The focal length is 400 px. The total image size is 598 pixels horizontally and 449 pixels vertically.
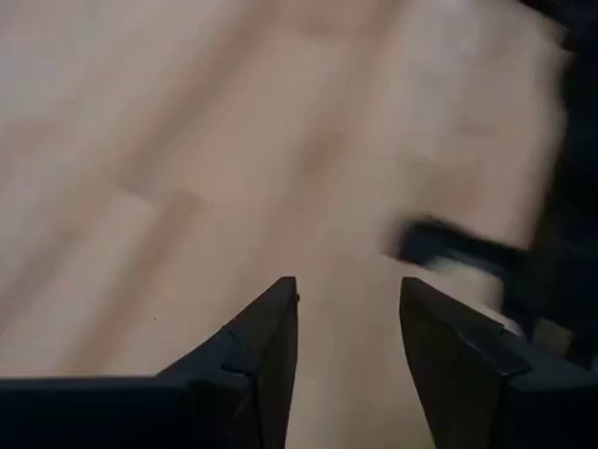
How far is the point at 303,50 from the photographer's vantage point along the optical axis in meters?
0.47

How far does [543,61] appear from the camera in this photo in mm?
553

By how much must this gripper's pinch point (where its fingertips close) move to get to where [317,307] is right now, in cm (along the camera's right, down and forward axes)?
(0.1, 5.3, 24.6)

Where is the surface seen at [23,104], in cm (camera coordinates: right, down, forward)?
(-25.1, -11.0, 37.8)

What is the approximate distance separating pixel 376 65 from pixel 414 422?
15.30 inches

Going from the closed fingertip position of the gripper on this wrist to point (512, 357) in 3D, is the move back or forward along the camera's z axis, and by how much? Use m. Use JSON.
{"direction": "back", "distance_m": 0.046}

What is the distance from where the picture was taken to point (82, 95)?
393mm

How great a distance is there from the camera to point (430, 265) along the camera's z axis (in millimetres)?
216

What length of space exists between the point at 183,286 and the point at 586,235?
11.17 inches

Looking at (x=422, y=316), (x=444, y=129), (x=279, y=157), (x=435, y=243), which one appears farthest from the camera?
(x=444, y=129)

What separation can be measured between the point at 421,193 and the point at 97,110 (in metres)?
0.33

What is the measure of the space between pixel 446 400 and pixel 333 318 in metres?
0.28

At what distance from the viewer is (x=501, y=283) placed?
207 millimetres

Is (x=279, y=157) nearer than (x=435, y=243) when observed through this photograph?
No

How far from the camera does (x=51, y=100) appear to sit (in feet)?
1.26

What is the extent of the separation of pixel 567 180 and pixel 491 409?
0.542 feet

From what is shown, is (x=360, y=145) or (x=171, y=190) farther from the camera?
(x=360, y=145)

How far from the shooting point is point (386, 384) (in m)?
0.34

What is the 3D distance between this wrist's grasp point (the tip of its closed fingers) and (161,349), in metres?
0.26

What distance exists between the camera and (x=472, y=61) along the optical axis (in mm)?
522

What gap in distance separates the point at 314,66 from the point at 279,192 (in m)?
0.17

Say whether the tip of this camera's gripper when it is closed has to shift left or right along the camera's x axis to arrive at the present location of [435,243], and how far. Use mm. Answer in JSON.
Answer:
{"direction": "right", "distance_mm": 59}

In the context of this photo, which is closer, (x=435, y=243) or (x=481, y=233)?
(x=435, y=243)

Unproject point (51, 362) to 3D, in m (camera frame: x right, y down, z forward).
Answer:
(-0.181, 0.101, 0.301)

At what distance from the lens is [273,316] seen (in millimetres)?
80

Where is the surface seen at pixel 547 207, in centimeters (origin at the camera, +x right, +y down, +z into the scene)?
(12.4, -0.8, 19.4)

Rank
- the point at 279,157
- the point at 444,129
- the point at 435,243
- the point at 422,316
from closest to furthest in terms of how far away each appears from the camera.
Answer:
the point at 422,316 < the point at 435,243 < the point at 279,157 < the point at 444,129
